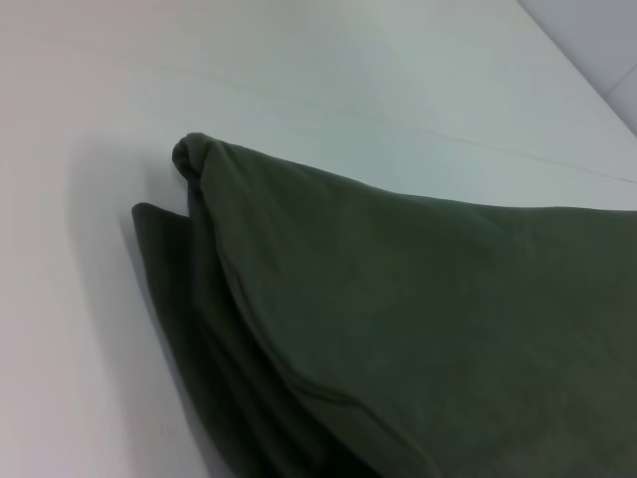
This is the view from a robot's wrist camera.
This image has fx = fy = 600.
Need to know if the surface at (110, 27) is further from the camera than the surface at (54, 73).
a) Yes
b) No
a
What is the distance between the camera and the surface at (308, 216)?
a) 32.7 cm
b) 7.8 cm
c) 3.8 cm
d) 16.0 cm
a
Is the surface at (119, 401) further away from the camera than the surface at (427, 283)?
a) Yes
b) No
b
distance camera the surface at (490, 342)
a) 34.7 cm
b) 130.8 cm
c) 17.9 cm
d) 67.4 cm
a
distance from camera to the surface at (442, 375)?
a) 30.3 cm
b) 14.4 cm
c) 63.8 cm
a
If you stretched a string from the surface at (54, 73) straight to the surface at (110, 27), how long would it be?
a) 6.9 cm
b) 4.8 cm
a
